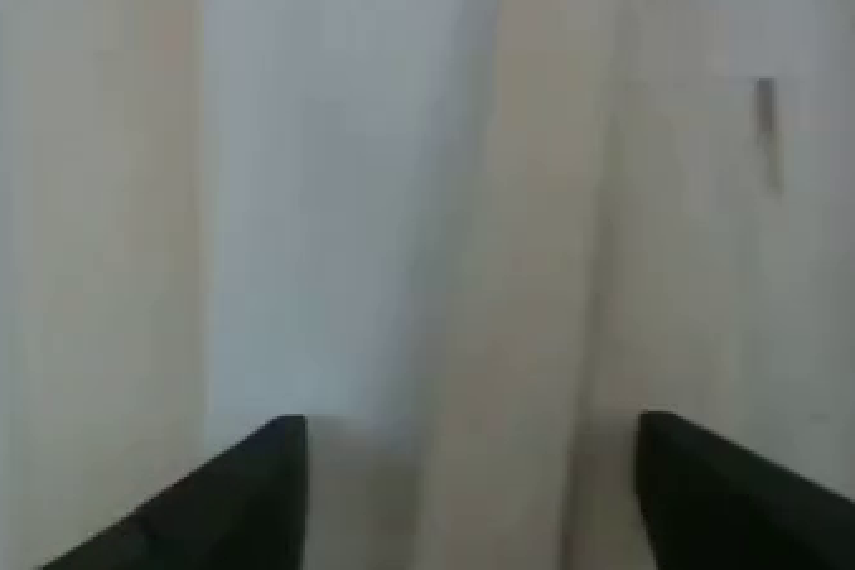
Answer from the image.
[request] my fingertips and the handle at (498, 477): how far apart? [meters] Digits only.
[reply] 0.011
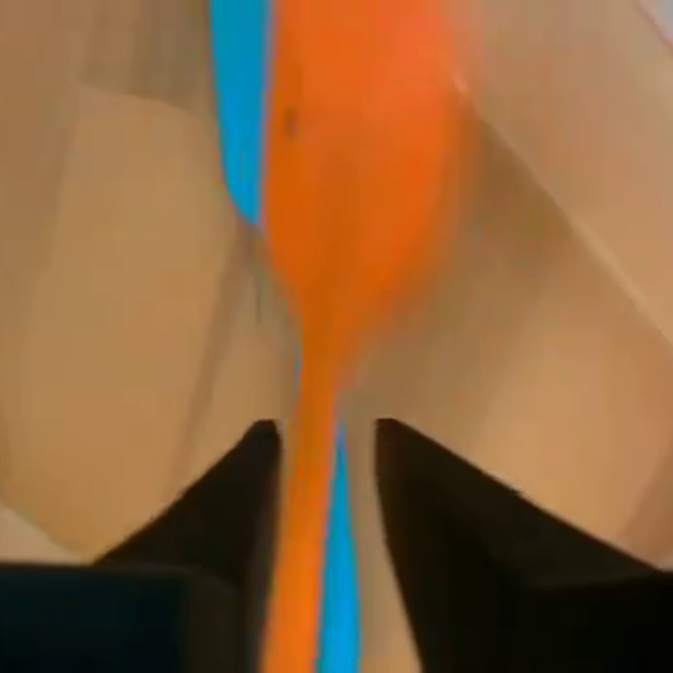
[request] my fingertips and the spoon at (357, 169): how far apart? [meters] Digits only.
[reply] 0.067
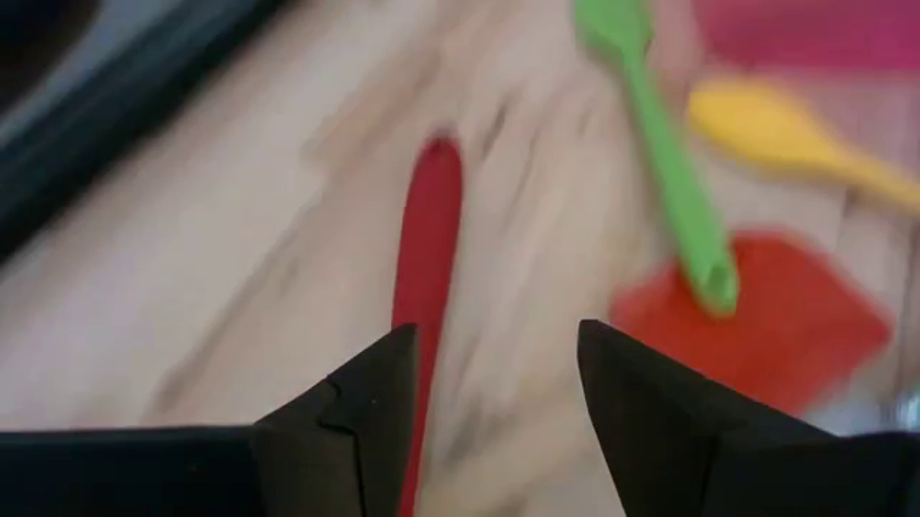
[request] my fingertips and the slim red utensil handle at (426, 273): how far apart? [meters] Digits only.
[reply] 0.078
